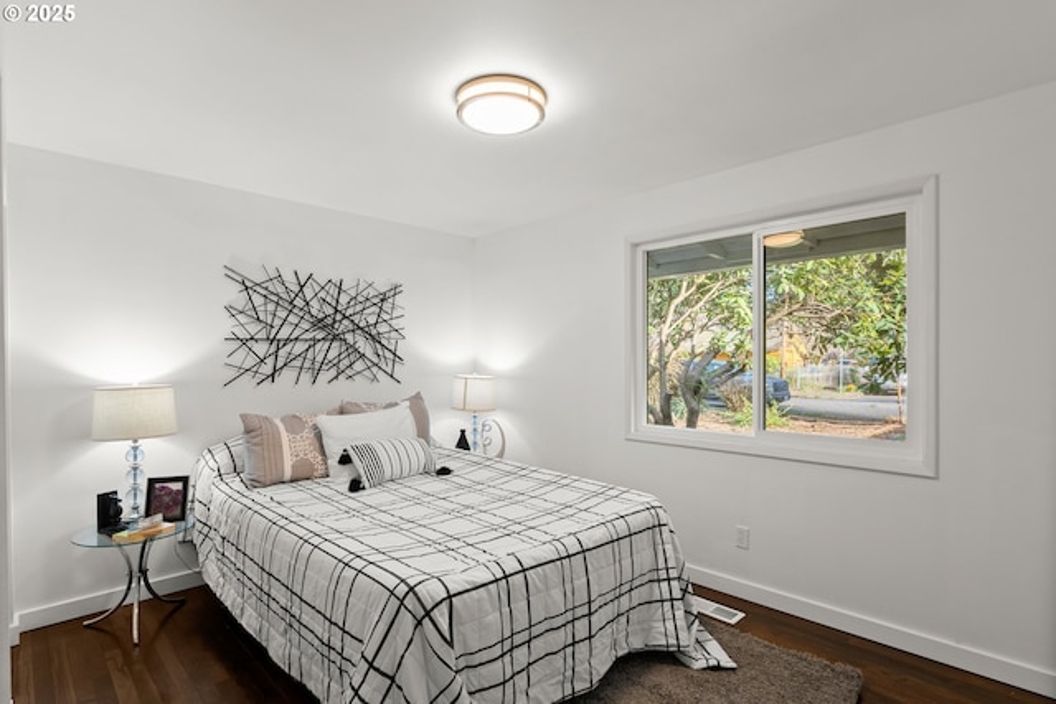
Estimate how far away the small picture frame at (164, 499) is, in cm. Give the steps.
Edge pixels: (167, 476), (167, 521)
Real span: about 23.7 cm
Span in the image = 521 - 476 = 45 px
Focal length: about 570 px
Distance = focal length * real span / span in the image = 570 * 23.7 / 45 = 300.2 cm
